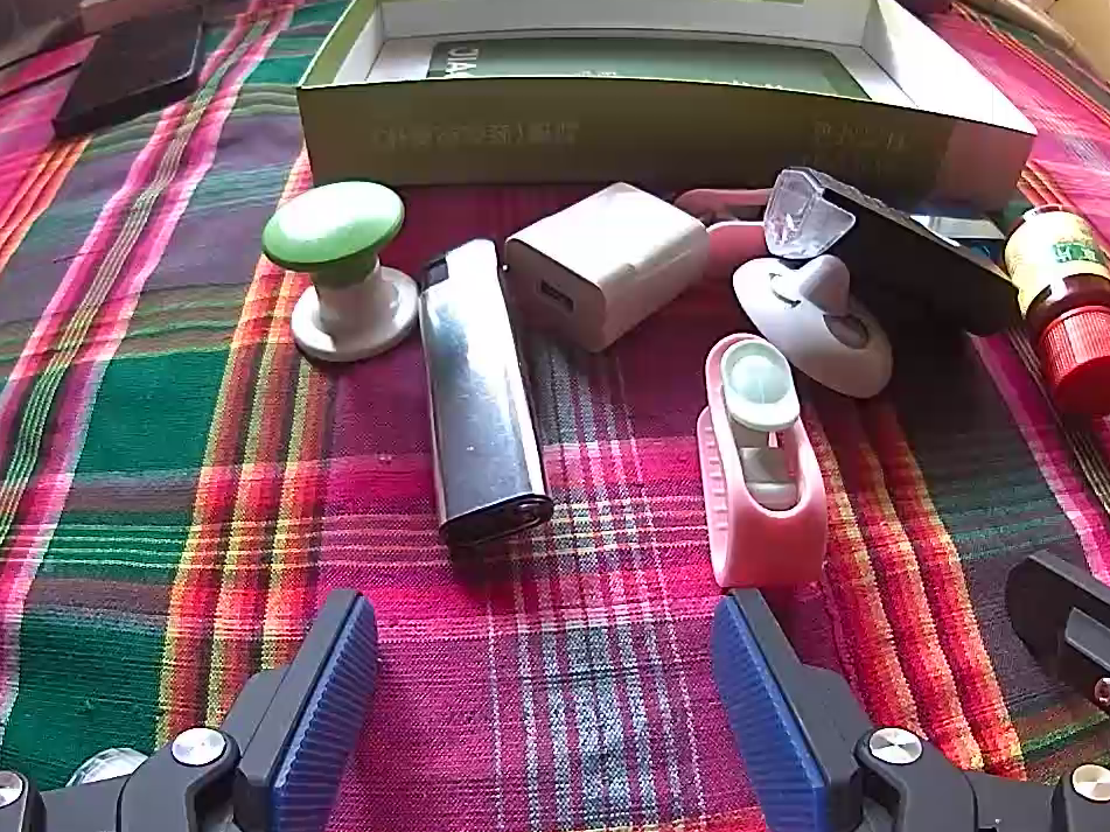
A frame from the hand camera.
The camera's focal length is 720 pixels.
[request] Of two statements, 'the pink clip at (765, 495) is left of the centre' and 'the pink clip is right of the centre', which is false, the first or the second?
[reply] The first
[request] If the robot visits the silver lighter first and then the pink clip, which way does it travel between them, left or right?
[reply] Right
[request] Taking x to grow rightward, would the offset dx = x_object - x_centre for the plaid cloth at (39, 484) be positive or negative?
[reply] Negative
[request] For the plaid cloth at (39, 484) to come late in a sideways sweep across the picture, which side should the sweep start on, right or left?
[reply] Right
